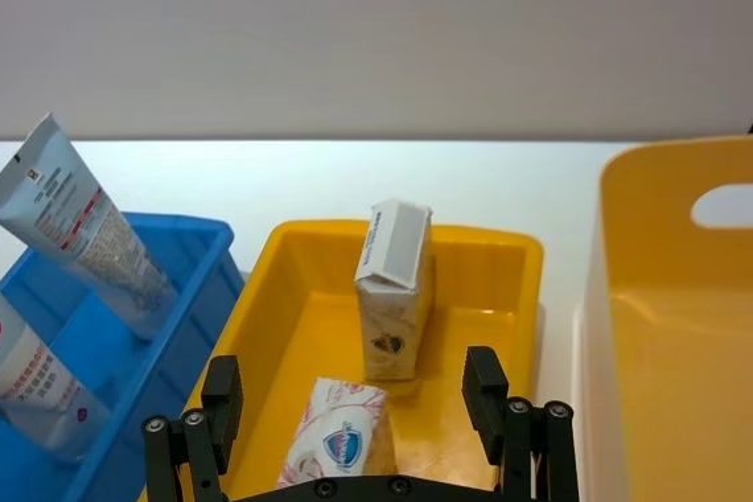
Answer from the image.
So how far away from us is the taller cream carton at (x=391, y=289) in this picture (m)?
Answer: 0.270 meters.
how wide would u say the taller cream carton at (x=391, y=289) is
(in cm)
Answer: 3.5 centimeters.
